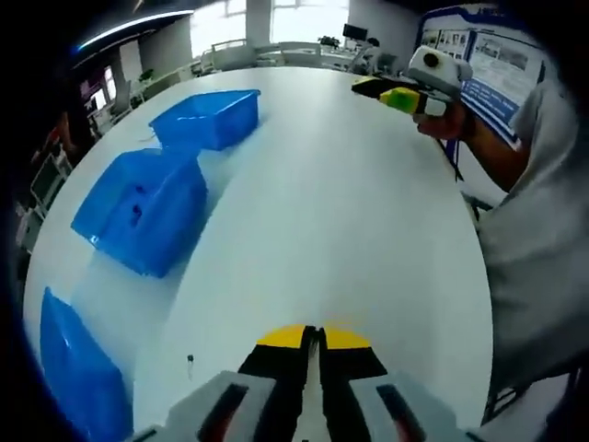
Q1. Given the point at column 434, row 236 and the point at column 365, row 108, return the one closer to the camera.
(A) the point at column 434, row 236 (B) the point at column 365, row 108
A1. (A)

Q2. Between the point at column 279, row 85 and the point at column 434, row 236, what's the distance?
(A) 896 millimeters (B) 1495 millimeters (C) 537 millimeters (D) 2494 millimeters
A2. (C)

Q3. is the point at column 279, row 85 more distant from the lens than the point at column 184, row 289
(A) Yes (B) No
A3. (A)

